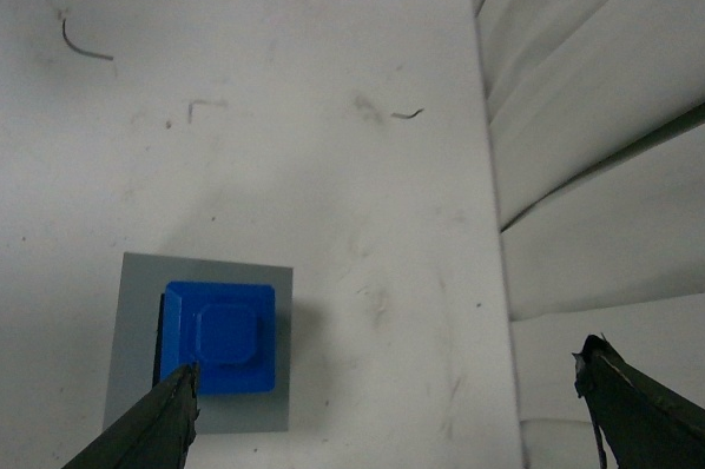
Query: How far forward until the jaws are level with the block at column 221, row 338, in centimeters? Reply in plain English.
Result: The fingertips would draw even with the block at column 221, row 338 after a forward move of 6.1 centimeters.
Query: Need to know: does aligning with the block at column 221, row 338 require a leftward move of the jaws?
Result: yes
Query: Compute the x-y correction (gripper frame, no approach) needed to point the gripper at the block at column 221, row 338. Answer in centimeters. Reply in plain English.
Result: The in-plane displacement from the gripper axis to the block at column 221, row 338 amounts to 5.0 centimeters left and 4.3 centimeters down.
